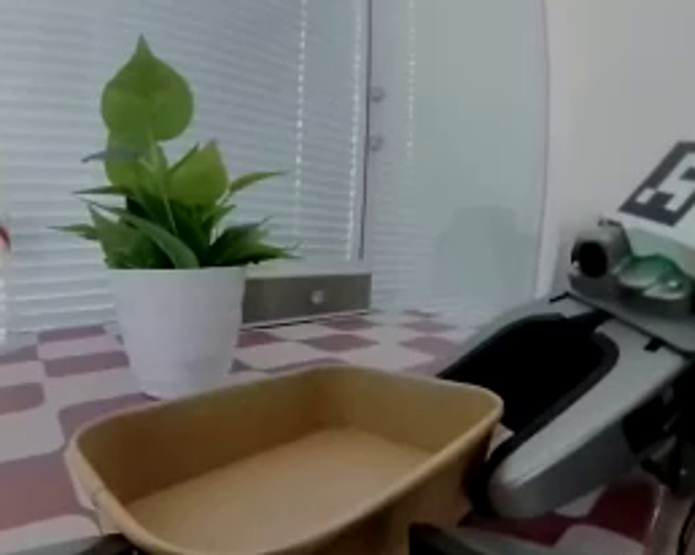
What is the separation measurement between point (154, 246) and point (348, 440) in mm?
179

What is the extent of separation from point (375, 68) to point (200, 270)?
2.665 feet

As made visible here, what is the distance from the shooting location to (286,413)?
174mm

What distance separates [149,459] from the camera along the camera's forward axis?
0.12m

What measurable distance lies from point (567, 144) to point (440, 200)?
948 mm

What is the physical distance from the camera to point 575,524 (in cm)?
16.0

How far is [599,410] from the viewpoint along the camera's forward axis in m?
0.13

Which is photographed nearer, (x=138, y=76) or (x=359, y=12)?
(x=138, y=76)

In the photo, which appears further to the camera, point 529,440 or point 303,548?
point 529,440

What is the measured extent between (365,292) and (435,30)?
0.83 m

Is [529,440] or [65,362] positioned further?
[65,362]

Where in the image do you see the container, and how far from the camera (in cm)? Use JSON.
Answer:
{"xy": [289, 491], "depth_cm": 12.8}

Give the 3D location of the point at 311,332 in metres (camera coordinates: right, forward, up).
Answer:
(-0.045, 0.506, -0.069)

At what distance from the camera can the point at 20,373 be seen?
0.29 meters

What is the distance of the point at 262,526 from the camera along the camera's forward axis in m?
0.11

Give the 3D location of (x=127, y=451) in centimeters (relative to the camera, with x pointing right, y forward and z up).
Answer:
(-7.2, 11.4, -5.6)

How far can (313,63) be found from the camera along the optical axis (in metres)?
0.78

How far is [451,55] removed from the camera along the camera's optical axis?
43.86 inches
